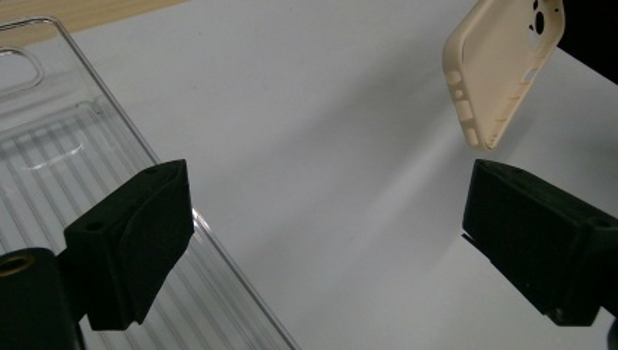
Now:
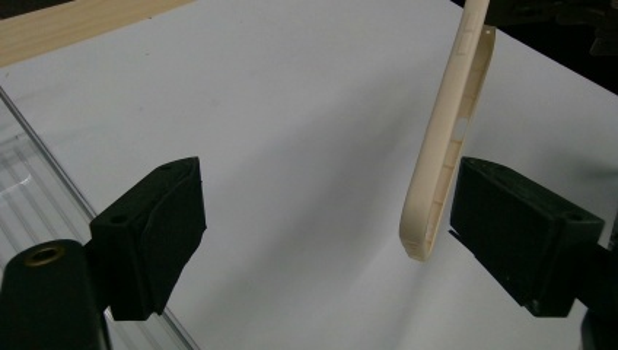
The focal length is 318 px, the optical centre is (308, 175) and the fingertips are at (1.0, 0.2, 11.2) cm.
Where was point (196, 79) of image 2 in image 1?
[245, 62]
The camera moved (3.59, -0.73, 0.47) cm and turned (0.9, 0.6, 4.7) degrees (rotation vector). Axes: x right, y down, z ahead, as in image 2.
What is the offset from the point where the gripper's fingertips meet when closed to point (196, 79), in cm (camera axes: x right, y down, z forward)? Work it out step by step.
Match in image 1: (245, 62)
Lens distortion: small
Without the rotation = (245, 62) rotated by (-0.9, -0.6, -4.7) degrees = (233, 73)
Shift in x = 233 − 196 = 37 px
Pixels from centre = 233 − 308 = -75 px
Depth = (focal length × move right − pixels from centre × move ahead) / shift = (318 × 3.59 − (-75) × 0.47) / 37 = (1141.62 − (-35.25)) / 37 = 1176.87 / 37 = 31.8 cm
Right of the camera ≈ -11.4 cm
Down from the camera ≈ -9.7 cm
Offset = (right, down, depth) − fingertips = (-11.4, -9.7, 31.8) − (1.0, 0.2, 11.2) = (-12.4, -9.9, 20.6) cm
Between the fingers? no
